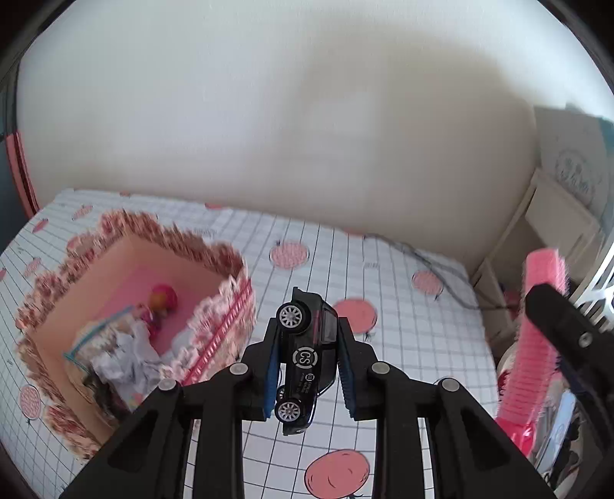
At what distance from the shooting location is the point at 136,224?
9.95 inches

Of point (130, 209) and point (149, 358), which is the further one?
point (130, 209)

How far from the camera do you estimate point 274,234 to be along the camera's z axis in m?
0.43

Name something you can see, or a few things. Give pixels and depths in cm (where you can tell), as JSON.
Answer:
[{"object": "box", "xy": [138, 306]}, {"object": "toy car", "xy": [307, 361], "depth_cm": 9.7}]

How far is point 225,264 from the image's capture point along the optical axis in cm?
23.4

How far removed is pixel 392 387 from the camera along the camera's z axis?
0.06 meters

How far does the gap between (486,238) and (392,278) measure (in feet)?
0.99

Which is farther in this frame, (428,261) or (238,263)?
(428,261)

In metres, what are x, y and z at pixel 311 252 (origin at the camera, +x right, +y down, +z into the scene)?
(0.009, -0.021, 0.408)

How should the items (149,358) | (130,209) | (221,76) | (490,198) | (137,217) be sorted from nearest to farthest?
(149,358) → (137,217) → (221,76) → (490,198) → (130,209)

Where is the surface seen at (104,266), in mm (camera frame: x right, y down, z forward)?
(-287, 3, 246)

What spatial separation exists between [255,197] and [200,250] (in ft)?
0.97

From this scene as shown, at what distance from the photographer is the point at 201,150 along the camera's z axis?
1.433 feet

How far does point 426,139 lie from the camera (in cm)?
34.8

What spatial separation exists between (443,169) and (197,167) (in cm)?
52.6

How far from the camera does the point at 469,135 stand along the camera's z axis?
314 millimetres

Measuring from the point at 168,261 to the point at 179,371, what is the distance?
0.18 meters

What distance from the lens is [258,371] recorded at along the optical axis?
0.08 meters
